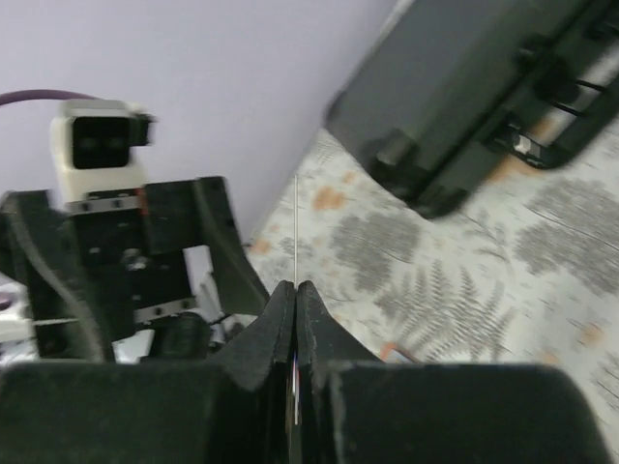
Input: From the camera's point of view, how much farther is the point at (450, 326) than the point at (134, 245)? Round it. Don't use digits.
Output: Ten centimetres
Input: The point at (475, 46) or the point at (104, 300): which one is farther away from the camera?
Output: The point at (475, 46)
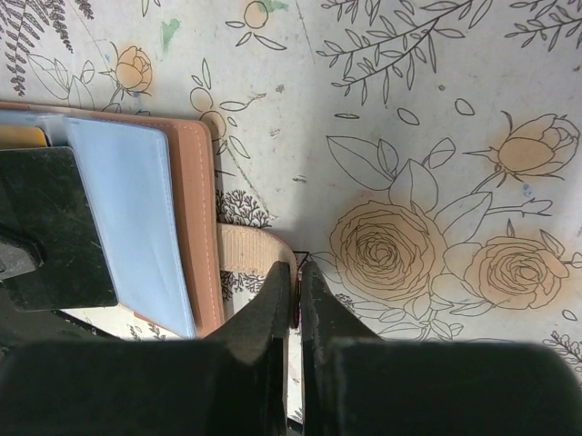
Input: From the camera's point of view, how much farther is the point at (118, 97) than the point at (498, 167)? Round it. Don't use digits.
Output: Five centimetres
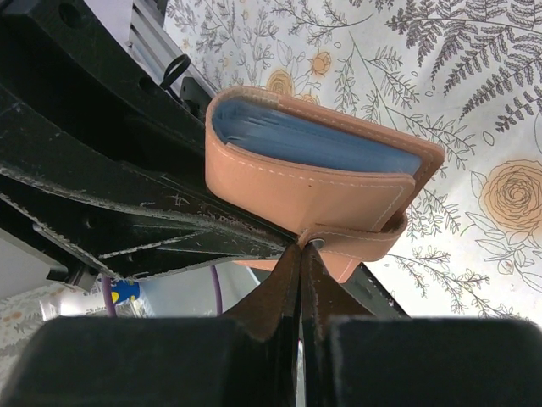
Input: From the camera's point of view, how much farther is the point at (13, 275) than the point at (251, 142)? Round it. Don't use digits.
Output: Two hundred three centimetres
